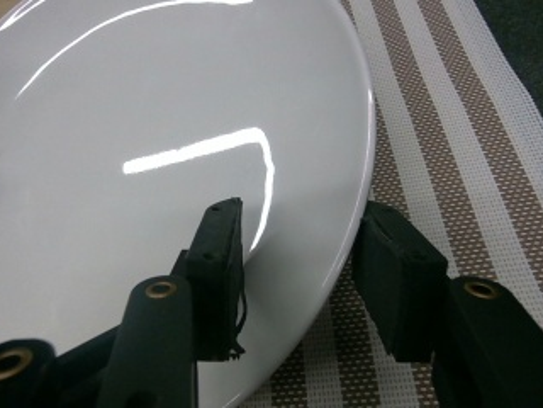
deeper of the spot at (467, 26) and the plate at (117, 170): The spot at (467, 26)
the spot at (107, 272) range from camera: 4.8 in
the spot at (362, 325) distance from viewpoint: 5.0 in
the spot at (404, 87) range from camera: 6.9 in
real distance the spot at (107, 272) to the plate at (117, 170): 1.8 in
